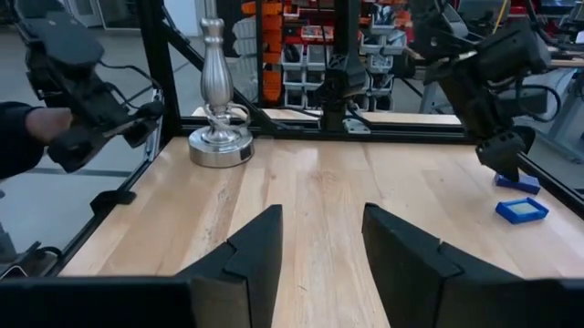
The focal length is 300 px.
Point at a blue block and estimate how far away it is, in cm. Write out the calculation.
Pixel: (522, 210)
Edge pixels: (499, 214), (544, 207)
Size in pixels = √((544 - 499)² + (214 - 207)²) = 46 px
Physical size ≈ 6.8 cm
Distance = focal length · physical size / size in pixels = 300 · 6.8 / 46 = 44.3 cm
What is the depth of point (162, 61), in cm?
56.1
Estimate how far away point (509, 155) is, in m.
0.427
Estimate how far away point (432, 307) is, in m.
0.061
